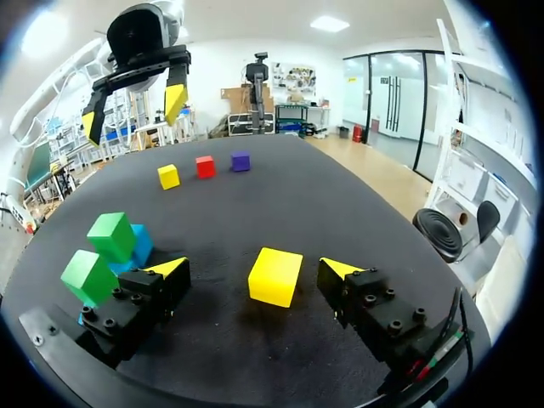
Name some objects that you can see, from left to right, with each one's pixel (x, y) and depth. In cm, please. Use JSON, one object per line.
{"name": "green cube", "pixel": [112, 236], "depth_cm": 9.4}
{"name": "blue cube", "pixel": [141, 252], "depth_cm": 13.8}
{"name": "yellow cube", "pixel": [168, 175], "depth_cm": 26.9}
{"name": "red cube", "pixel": [206, 168], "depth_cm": 30.1}
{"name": "cardboard box", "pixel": [239, 98], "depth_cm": 353.2}
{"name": "purple cube", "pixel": [240, 160], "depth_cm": 31.8}
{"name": "black humanoid robot", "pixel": [257, 73], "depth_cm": 198.2}
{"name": "yellow cube", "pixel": [273, 277], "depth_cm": 10.7}
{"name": "black trash bin", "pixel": [343, 131], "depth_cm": 405.8}
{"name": "red fire extinguisher", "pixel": [358, 129], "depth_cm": 376.3}

